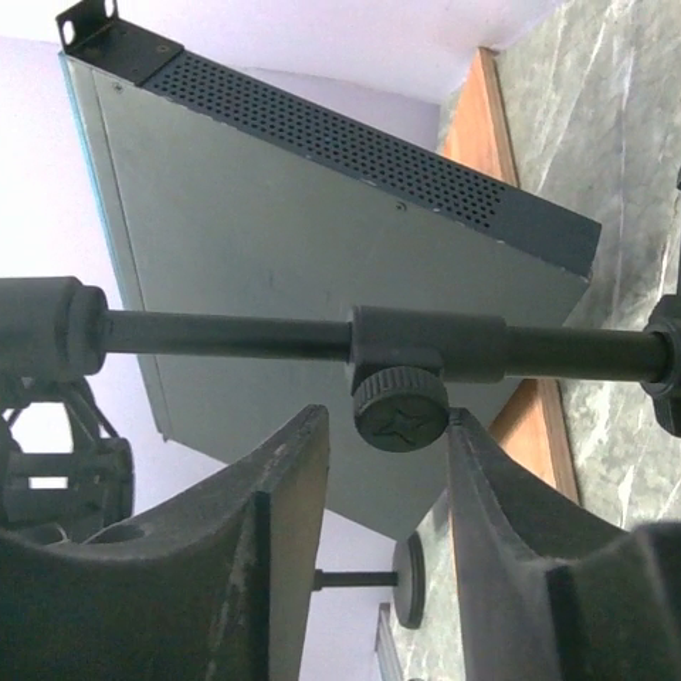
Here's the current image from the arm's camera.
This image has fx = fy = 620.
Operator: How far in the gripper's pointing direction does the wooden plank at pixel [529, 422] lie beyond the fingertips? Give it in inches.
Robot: 5.2 in
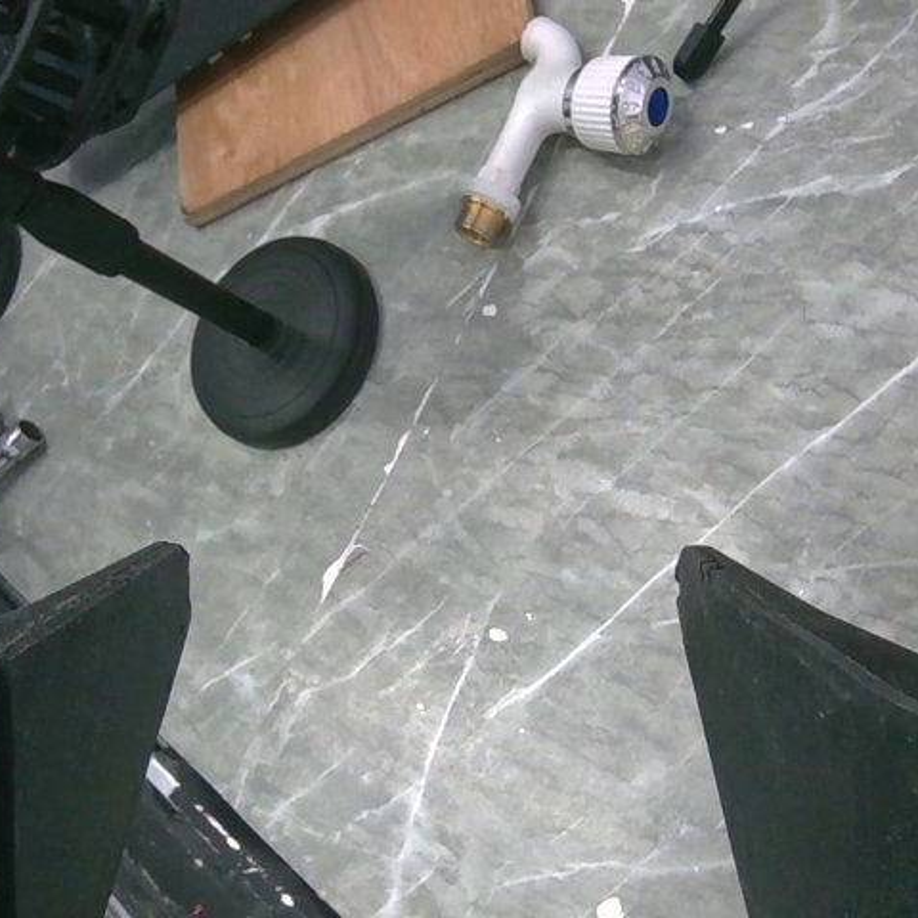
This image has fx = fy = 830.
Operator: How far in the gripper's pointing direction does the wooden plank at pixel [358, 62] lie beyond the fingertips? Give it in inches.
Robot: 13.9 in
